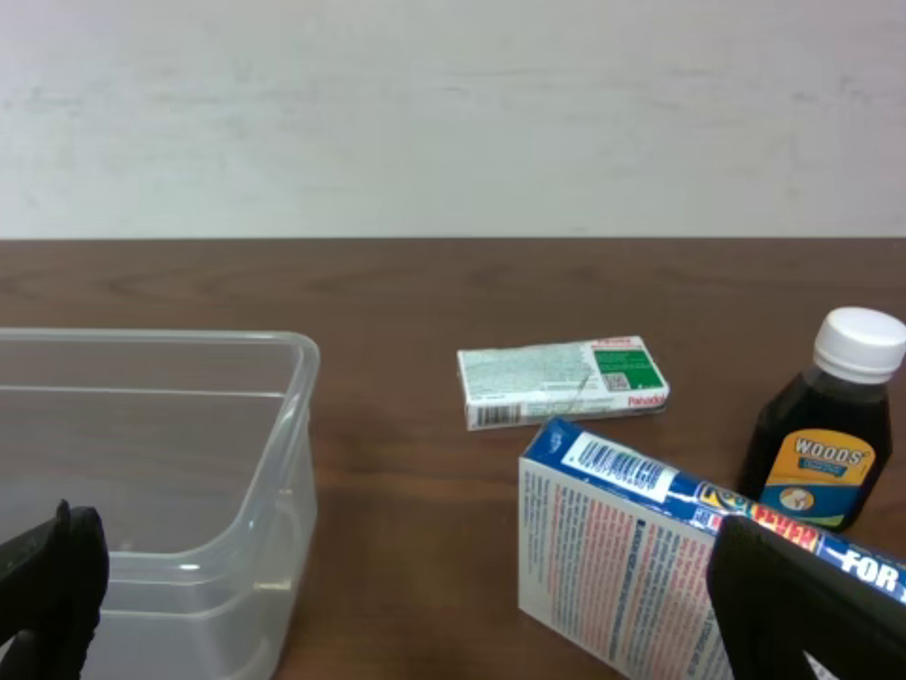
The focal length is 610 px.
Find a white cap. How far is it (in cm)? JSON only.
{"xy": [861, 344], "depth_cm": 24.2}
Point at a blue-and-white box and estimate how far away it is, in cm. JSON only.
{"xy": [637, 548], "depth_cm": 19.7}
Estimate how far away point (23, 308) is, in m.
0.516
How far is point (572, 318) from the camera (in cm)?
47.1
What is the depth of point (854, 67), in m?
0.501
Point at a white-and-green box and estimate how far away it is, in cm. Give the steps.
Pixel: (565, 384)
Edge pixels: (463, 390), (661, 374)
Apparent size = sqrt((661 - 463)^2 + (390 - 374)^2) = 199 px
True size ≈ 11.9 cm
Depth = focal length * true size / apparent size = 610 * 11.9 / 199 = 36.5 cm
